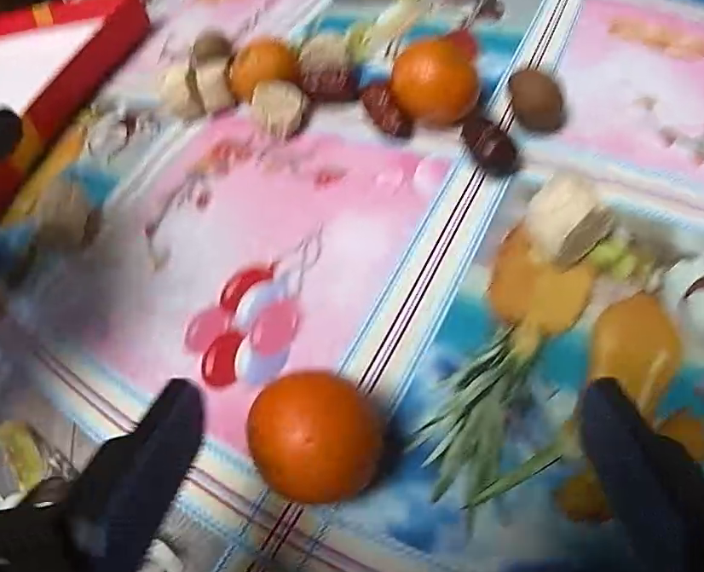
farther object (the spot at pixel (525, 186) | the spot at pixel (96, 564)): the spot at pixel (525, 186)
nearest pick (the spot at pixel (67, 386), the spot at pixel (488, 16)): the spot at pixel (67, 386)
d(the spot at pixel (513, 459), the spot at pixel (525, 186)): 9 cm
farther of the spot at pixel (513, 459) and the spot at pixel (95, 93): the spot at pixel (95, 93)
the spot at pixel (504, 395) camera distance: 14 cm
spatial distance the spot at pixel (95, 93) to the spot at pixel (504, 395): 29 cm
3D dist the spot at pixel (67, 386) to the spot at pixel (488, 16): 26 cm
